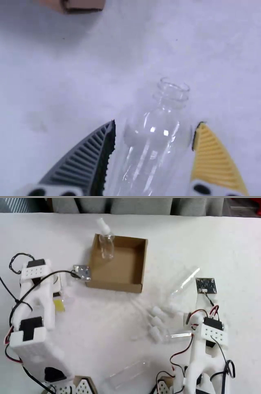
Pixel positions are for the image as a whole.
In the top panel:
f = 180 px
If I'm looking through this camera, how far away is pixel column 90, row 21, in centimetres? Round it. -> 13 centimetres or so.
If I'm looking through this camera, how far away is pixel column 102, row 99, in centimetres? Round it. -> 15 centimetres or so.
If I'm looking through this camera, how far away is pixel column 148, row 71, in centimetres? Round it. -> 14 centimetres or so.
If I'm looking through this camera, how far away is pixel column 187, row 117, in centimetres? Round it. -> 15 centimetres or so.
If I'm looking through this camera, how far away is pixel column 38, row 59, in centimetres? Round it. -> 14 centimetres or so.
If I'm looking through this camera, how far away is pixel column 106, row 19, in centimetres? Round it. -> 13 centimetres or so.
